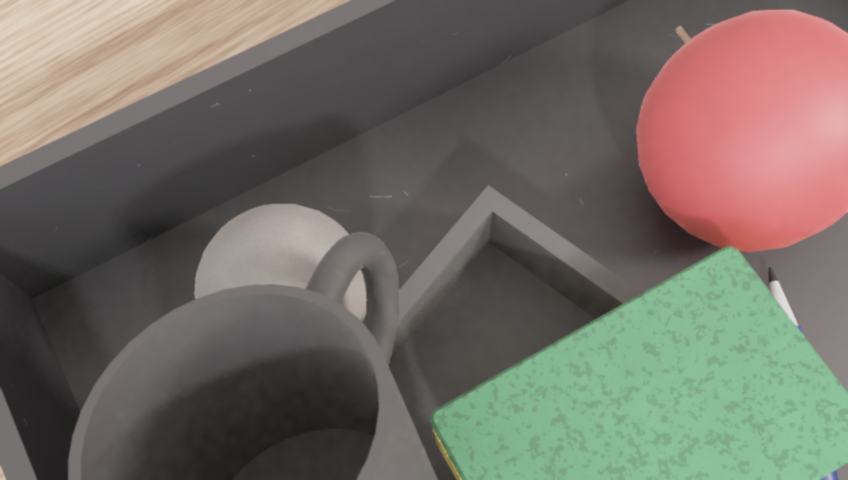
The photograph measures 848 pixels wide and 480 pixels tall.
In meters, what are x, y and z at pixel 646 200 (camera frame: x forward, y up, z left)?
(0.359, 0.015, -0.082)

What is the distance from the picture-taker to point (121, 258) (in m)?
0.356

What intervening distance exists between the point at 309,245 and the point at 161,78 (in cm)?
13.1

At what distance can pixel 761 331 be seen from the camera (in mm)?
277

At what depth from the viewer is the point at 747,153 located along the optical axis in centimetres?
28.8

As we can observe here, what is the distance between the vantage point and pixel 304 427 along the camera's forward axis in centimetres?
29.3

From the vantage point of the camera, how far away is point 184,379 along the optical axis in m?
0.254

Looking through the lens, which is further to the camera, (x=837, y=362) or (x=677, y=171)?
(x=837, y=362)

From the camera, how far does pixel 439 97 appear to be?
0.378 metres

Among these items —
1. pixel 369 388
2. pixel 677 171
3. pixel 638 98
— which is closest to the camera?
pixel 369 388

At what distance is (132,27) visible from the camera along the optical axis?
397 millimetres

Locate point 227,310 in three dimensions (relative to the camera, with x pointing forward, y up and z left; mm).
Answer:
(244, -18, 49)

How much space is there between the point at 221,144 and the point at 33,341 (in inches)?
3.55

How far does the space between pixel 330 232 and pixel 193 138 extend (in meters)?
0.056

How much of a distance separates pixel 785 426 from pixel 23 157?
23.3 centimetres

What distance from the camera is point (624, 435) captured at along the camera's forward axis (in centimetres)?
26.8

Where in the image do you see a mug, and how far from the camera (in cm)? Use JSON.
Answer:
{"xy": [260, 386], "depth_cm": 27.1}
